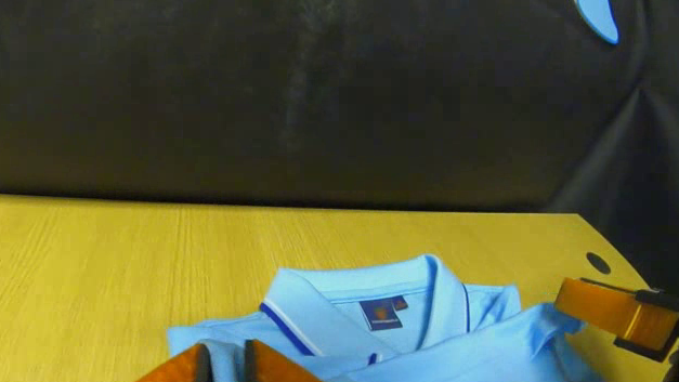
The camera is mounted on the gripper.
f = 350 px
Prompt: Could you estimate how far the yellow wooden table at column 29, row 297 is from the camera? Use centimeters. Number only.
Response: 14.1

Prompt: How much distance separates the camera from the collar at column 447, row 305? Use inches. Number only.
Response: 9.7

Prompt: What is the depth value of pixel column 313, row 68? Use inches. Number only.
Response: 9.8

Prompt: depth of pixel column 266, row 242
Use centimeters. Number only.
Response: 26.7

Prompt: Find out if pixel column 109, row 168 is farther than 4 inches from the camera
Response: yes

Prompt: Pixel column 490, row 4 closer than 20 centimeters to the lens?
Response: no

